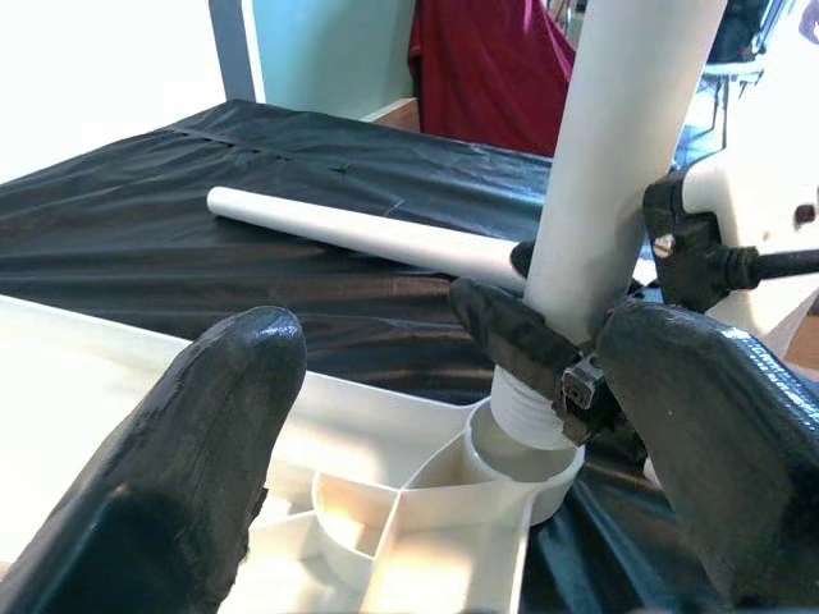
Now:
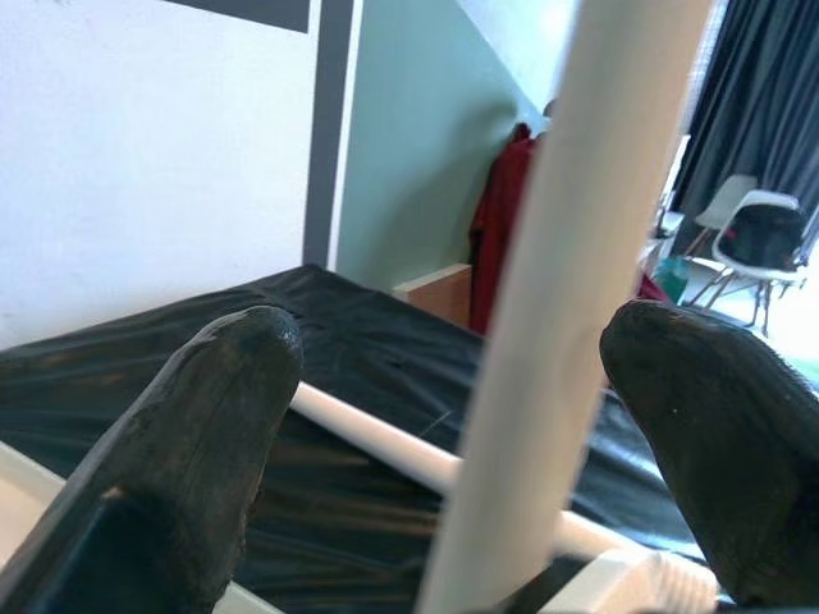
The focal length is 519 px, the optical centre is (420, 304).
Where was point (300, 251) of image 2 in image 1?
[221, 85]
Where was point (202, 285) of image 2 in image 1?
[119, 131]
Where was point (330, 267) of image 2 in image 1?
[258, 101]
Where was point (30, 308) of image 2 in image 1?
out of view
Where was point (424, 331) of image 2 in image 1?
[368, 141]
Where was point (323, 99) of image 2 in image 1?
out of view
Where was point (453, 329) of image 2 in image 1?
[396, 133]
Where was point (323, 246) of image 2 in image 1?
[246, 84]
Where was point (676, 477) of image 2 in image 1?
on the gripper
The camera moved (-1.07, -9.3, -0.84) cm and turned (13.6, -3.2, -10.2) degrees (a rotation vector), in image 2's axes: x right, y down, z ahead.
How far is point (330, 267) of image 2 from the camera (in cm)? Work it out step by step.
In image 1: (258, 101)
Lens distortion: small
Without the rotation = (258, 101) rotated by (-13.6, 3.2, 10.2) degrees = (323, 214)
Parallax in y = 214 − 267 = -53 px
Pixels from centre = 214 − 304 = -90 px
Depth = (focal length × move down − pixels from centre × move ahead) ÷ parallax = (519 × (-9.3) − (-90) × (-0.84)) ÷ (-53) = (-4826.7 − 75.6) ÷ (-53) = -4902.3 ÷ (-53) = 92.5 cm
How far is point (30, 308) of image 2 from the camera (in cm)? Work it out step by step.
In image 1: out of view, so can't triangulate
Depth by eye ≈ 52.6 cm
